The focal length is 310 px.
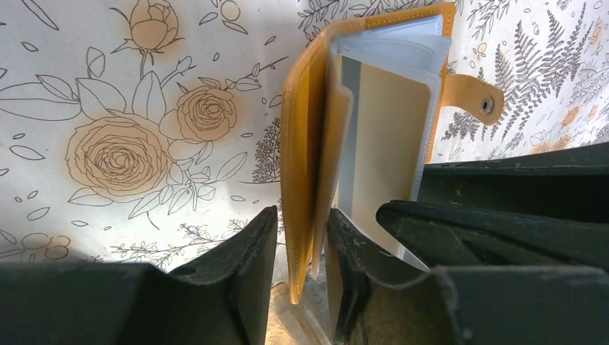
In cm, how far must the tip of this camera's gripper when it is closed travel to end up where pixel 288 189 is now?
4.5

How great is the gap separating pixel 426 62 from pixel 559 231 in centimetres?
9.9

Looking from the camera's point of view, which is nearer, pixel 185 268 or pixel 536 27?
pixel 185 268

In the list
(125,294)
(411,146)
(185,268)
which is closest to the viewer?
(125,294)

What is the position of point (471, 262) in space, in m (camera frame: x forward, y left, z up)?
(0.105, -0.057, -0.030)

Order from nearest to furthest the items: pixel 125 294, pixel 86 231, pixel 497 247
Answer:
pixel 125 294, pixel 497 247, pixel 86 231

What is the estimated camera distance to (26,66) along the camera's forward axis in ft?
0.339

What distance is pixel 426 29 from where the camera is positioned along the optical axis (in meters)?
0.160

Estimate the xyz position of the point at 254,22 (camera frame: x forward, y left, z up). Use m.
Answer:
(0.129, 0.022, 0.064)

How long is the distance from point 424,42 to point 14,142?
0.180 metres

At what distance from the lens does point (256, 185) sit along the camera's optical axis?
6.74 inches

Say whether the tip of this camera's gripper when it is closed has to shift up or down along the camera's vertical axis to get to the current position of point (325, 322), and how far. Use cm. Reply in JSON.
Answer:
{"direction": "down", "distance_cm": 7.2}

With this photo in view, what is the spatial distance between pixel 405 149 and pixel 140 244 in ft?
0.445

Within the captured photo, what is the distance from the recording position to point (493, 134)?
0.257 meters

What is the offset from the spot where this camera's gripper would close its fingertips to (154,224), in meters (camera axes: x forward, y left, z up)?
(0.005, 0.074, -0.006)

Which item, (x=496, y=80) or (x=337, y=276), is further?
(x=496, y=80)

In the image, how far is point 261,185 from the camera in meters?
0.173

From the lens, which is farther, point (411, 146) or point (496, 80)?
point (496, 80)

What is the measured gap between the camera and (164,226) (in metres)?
0.157

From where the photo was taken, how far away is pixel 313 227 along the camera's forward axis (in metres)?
0.139

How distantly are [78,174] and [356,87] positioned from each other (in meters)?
0.120

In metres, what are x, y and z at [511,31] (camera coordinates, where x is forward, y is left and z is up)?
(0.205, -0.138, 0.097)

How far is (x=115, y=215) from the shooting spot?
5.61 inches

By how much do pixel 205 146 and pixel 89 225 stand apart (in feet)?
0.206

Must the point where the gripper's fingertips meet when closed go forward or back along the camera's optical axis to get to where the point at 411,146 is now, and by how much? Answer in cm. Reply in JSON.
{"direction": "back", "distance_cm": 3.4}

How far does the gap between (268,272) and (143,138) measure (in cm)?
7.8

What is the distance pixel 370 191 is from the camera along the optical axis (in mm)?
141
